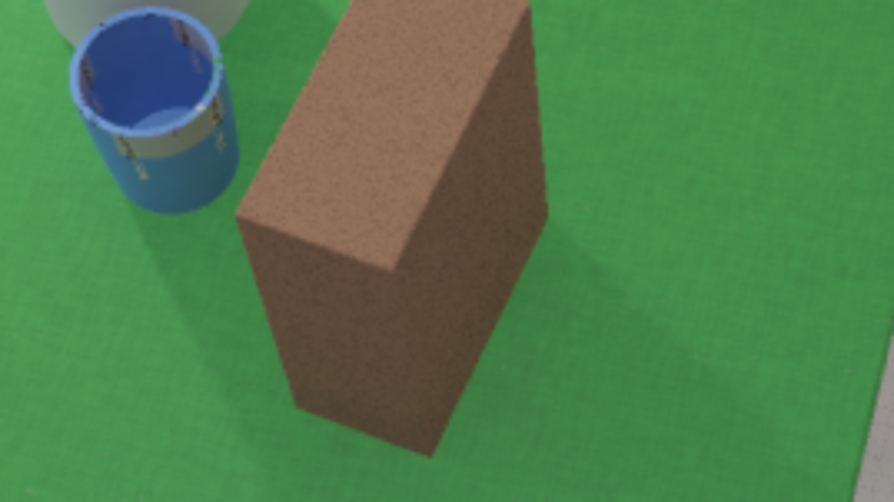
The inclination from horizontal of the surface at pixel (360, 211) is 0 deg.
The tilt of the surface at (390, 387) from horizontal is 90 deg.
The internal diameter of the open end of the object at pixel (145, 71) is 0.057 m.
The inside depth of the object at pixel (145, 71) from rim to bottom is 0.068 m.
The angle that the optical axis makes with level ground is 60 deg.
